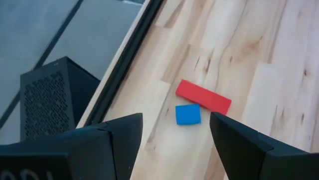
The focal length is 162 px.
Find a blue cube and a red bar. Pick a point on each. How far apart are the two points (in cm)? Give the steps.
Blue cube: at (187, 114), depth ≈ 26.0 cm
Red bar: at (203, 96), depth ≈ 27.1 cm
Gap across the image ≈ 4.0 cm
Depth gap = 27.1 - 26.0 = 1.1 cm
Distance = √(gap across the image² + depth gap²) = √(4.0² + 1.1²) = 4.1 cm
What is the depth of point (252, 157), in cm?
6.4
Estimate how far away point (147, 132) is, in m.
0.28
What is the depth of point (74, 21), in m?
1.67
